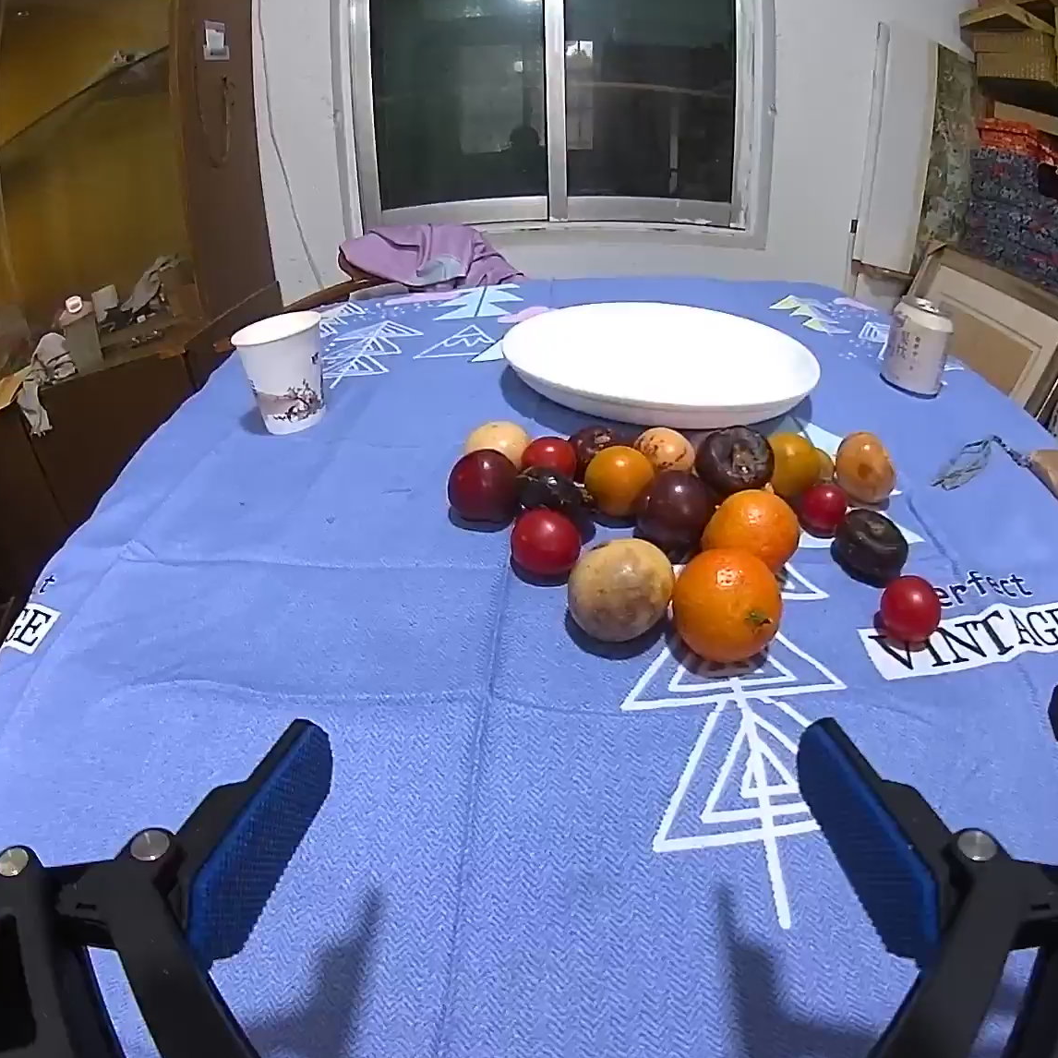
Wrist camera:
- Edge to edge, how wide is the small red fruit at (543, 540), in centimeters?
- 3.2cm
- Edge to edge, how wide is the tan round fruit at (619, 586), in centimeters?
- 4.2cm
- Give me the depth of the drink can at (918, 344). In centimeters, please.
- 42.9cm
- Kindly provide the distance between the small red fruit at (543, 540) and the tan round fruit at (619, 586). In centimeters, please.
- 5.5cm
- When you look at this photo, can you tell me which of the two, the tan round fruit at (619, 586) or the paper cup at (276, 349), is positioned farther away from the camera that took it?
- the paper cup
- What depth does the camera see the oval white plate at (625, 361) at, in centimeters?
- 46.6cm
